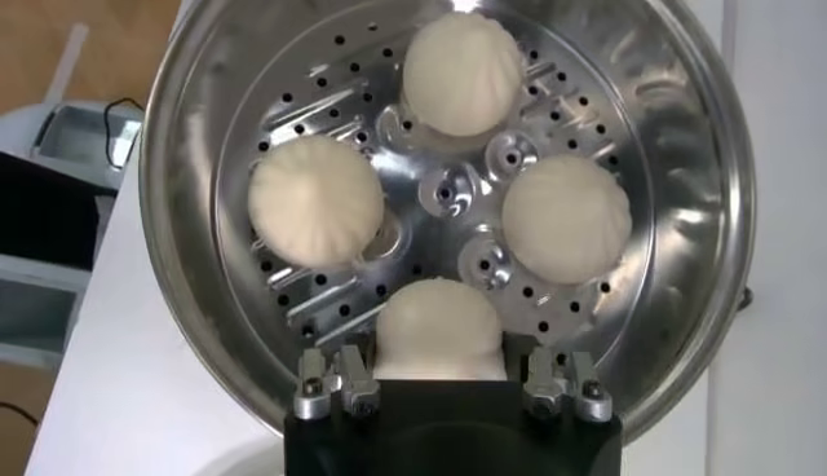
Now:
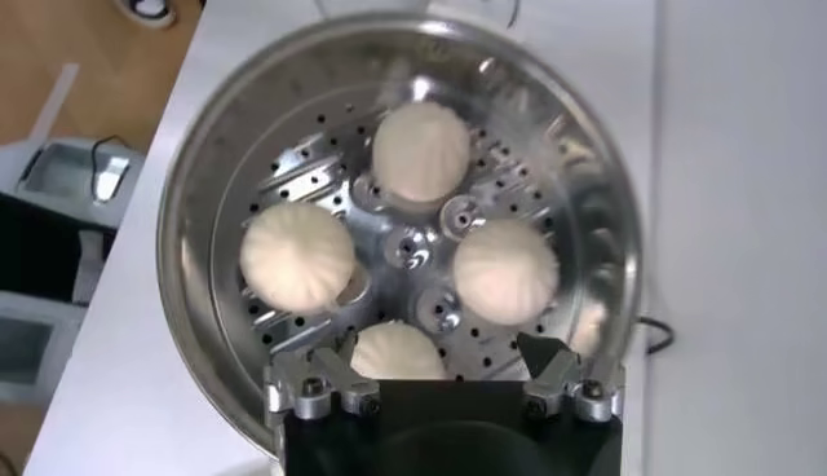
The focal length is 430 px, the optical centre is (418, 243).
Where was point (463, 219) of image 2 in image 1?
[512, 157]
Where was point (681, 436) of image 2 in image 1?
[751, 410]
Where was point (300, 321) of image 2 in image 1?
[321, 279]
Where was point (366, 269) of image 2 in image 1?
[397, 219]
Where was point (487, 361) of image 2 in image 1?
[544, 326]
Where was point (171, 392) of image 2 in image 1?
[186, 360]
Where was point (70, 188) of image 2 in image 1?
[86, 153]
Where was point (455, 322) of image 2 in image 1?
[505, 280]
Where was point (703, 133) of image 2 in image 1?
[783, 64]
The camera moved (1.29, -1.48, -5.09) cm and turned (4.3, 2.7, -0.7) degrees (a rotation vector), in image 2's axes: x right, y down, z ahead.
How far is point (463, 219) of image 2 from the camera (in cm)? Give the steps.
Same point in image 1: (512, 157)
Lens distortion: small
With the camera's turn undone = (512, 157) rotated by (-4.3, -2.7, 0.7) degrees = (491, 192)
Parallax in x = 491 - 463 = 28 px
Pixels from centre = 491 - 418 = 73 px
Depth = (focal length * move right - pixels from centre * move ahead) / parallax = (430 * 1.29 - 73 * (-5.09)) / 28 = (554.7 - (-371.57)) / 28 = 926.27 / 28 = 33.1 cm
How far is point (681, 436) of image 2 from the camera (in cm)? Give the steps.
Same point in image 1: (751, 410)
Lens distortion: small
With the camera's turn undone = (751, 410) rotated by (-4.3, -2.7, 0.7) degrees = (728, 446)
Parallax in x = 728 - 681 = 47 px
Pixels from centre = 728 - 418 = 310 px
Depth = (focal length * move right - pixels from centre * move ahead) / parallax = (430 * 1.29 - 310 * (-5.09)) / 47 = (554.7 - (-1577.9)) / 47 = 2132.6 / 47 = 45.4 cm
